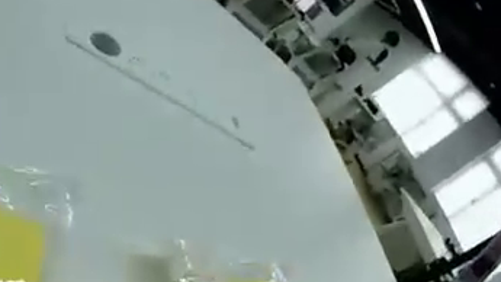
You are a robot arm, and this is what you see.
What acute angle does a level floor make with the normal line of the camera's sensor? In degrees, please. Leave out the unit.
23

